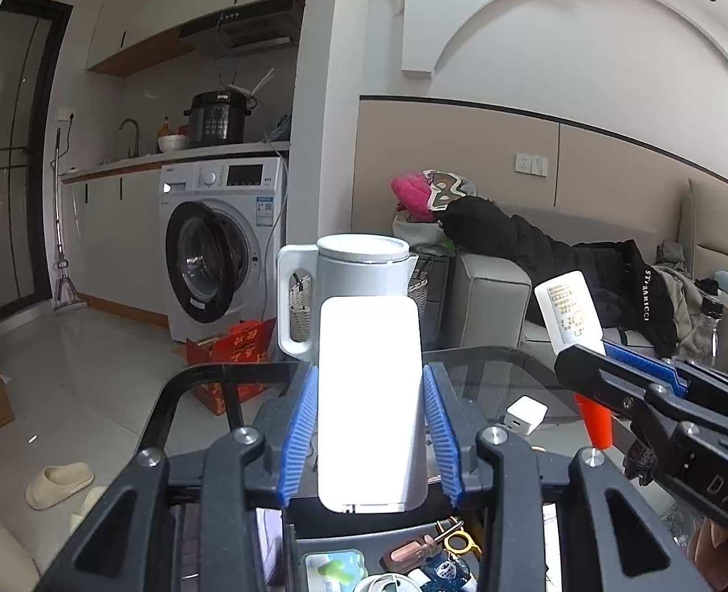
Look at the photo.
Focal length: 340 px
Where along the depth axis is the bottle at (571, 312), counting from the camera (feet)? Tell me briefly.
That's 0.4 feet.

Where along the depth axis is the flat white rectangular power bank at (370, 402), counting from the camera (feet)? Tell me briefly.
That's 0.4 feet.

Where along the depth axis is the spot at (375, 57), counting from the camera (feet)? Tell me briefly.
That's 4.7 feet.

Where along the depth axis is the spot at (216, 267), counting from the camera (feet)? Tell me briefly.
That's 4.1 feet.

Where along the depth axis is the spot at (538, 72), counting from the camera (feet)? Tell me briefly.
That's 4.2 feet.

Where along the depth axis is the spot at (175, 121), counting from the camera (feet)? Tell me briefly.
That's 5.6 feet.

